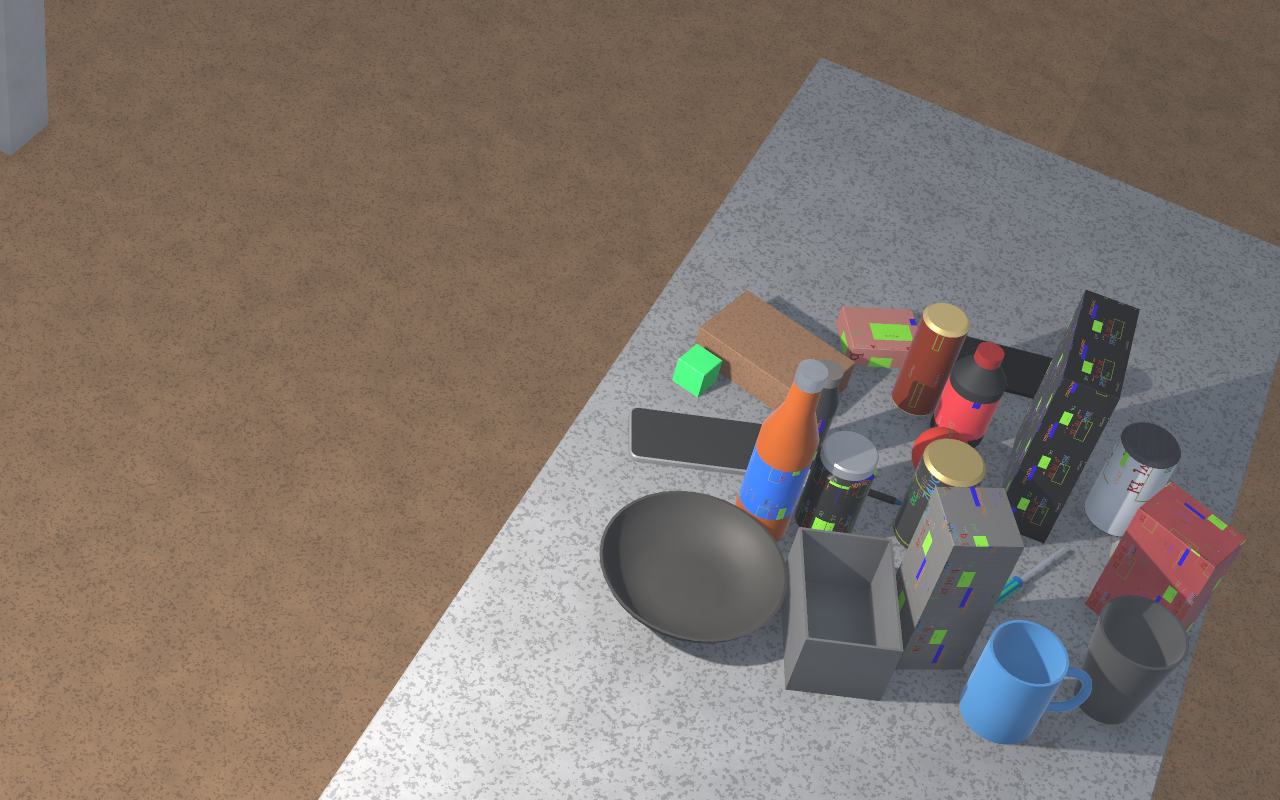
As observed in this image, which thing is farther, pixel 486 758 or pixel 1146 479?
pixel 1146 479

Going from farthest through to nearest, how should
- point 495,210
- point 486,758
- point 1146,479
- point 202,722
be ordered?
point 495,210, point 202,722, point 1146,479, point 486,758

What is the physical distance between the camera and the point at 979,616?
6.315 ft

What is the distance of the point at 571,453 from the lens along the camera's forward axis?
2094 millimetres

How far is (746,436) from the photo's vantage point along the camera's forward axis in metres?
2.148

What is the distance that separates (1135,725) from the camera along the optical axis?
198.3cm

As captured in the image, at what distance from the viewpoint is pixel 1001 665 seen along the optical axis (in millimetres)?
1968

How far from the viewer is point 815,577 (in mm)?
2023

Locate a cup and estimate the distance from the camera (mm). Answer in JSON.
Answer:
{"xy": [1139, 642], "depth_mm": 1980}

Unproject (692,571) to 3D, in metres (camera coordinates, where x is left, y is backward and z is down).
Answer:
(-0.053, -2.008, 0.174)

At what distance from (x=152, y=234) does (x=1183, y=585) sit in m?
2.027

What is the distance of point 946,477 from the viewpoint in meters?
2.001

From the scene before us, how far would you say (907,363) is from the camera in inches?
86.43

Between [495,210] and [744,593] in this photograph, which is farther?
[495,210]

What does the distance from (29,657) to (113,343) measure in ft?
2.058

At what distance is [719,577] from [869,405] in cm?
33.3

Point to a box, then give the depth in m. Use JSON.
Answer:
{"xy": [764, 348], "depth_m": 2.199}

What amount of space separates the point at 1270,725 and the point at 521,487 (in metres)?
1.235

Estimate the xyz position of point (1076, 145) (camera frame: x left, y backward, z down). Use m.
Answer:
(-0.900, -4.073, -0.525)
